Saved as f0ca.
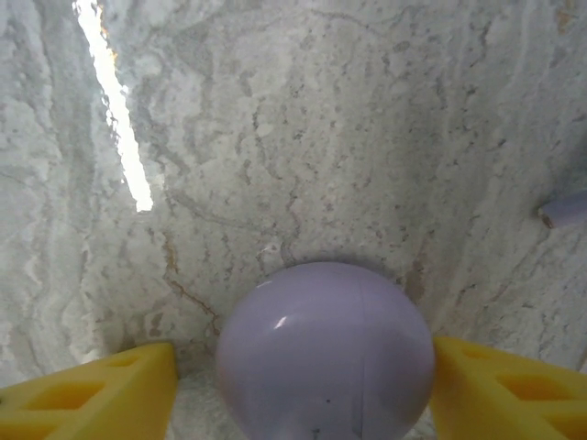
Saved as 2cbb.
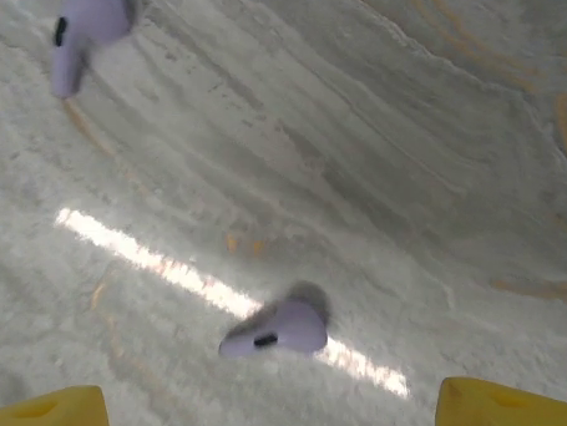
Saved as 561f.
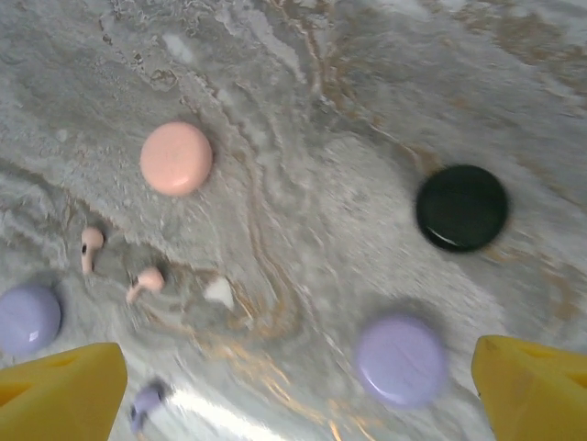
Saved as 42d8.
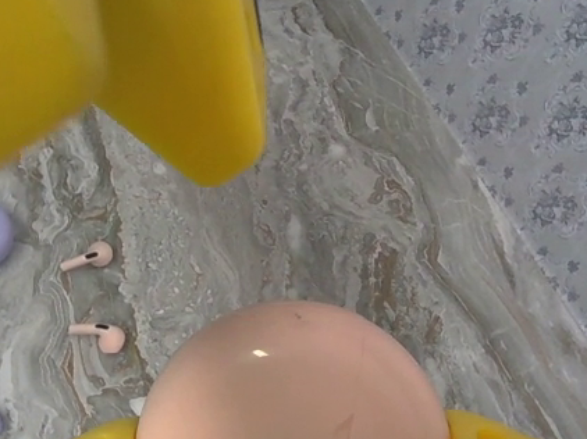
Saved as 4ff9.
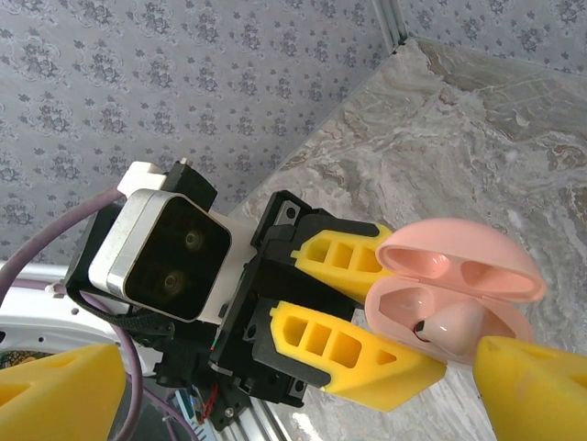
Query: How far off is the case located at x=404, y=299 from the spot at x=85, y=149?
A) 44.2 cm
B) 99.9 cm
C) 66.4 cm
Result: C) 66.4 cm
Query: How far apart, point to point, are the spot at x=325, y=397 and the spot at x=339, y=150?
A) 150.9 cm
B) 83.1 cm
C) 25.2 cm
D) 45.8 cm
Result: D) 45.8 cm
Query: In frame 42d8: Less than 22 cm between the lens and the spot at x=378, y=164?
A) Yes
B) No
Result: B) No
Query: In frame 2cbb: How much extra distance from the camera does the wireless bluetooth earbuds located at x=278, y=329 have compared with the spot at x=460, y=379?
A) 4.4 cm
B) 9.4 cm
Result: A) 4.4 cm
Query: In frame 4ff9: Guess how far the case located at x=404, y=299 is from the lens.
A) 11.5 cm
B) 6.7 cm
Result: A) 11.5 cm
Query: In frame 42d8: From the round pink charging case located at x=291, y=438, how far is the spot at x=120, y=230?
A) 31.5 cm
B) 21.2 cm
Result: A) 31.5 cm
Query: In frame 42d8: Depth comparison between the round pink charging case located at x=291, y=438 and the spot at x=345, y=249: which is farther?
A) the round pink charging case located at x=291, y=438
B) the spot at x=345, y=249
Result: B) the spot at x=345, y=249
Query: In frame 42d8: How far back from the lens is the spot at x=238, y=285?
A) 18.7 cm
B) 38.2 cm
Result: B) 38.2 cm
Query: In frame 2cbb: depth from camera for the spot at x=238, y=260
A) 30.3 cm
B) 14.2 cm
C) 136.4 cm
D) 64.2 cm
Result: B) 14.2 cm
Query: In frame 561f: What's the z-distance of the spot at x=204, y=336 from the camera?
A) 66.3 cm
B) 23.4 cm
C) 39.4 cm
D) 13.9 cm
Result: B) 23.4 cm
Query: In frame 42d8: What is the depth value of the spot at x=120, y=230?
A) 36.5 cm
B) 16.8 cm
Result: A) 36.5 cm
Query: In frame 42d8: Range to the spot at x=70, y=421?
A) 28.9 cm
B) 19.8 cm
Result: A) 28.9 cm
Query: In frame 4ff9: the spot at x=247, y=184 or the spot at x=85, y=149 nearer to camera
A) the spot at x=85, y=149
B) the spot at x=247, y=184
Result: A) the spot at x=85, y=149
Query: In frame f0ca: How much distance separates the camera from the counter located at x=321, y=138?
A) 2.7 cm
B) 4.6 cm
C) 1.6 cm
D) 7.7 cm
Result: D) 7.7 cm
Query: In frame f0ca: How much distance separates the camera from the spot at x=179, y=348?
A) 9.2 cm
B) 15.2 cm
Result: A) 9.2 cm
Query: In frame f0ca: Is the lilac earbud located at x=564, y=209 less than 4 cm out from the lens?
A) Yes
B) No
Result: B) No
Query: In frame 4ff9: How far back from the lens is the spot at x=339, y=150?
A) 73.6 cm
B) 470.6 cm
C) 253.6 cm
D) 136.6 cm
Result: A) 73.6 cm
